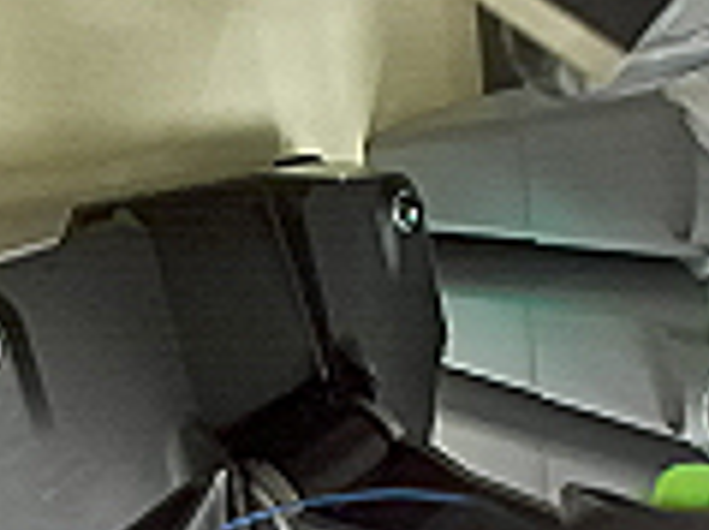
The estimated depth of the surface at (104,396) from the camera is 45.5 cm.
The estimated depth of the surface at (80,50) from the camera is 71.3 cm.
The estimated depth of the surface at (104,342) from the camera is 45.7 cm.
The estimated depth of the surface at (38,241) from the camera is 43.5 cm.
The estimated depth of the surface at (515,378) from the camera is 106.5 cm.
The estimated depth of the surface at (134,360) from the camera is 47.3 cm.
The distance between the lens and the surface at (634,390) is 91.3 cm.
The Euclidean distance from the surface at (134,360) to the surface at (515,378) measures 78.8 cm.
